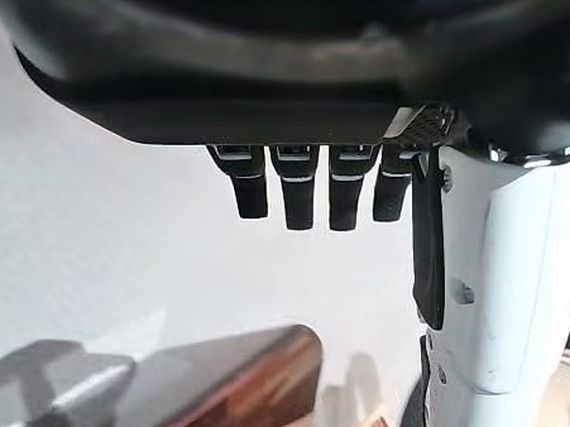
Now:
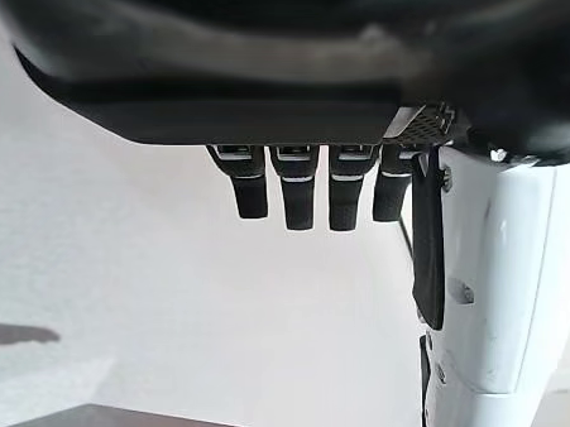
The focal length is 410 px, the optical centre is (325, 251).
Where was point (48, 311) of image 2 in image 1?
[90, 282]
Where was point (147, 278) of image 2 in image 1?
[168, 230]
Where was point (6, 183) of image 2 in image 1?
[5, 175]
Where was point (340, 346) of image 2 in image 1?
[370, 248]
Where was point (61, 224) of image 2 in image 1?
[69, 200]
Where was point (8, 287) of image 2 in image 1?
[46, 269]
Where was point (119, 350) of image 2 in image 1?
[166, 300]
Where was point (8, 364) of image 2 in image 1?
[74, 335]
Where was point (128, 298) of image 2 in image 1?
[157, 253]
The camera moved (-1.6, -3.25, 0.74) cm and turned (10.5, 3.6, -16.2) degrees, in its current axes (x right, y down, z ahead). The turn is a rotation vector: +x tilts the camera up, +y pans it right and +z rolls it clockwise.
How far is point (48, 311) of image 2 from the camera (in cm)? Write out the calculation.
In image 1: (90, 282)
Lens distortion: small
Without the rotation = (90, 282) rotated by (-10.5, -3.6, 16.2) degrees = (40, 286)
Shift in y = 286 − 311 = -25 px
Pixels from centre = 286 − 251 = 35 px
Depth = (focal length × move down − pixels from centre × move ahead) / shift = (410 × (-3.25) − 35 × 0.74) / (-25) = (-1332.5 − 25.9) / (-25) = -1358.4 / (-25) = 54.3 cm
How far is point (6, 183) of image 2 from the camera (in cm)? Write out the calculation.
In image 1: (5, 175)
Lens distortion: small
Without the rotation = (5, 175) rotated by (-10.5, -3.6, 16.2) degrees = (-1, 158)
Shift in y = 158 − 183 = -25 px
Pixels from centre = 158 − 251 = -93 px
Depth = (focal length × move down − pixels from centre × move ahead) / shift = (410 × (-3.25) − (-93) × 0.74) / (-25) = (-1332.5 − (-68.82)) / (-25) = -1263.68 / (-25) = 50.5 cm
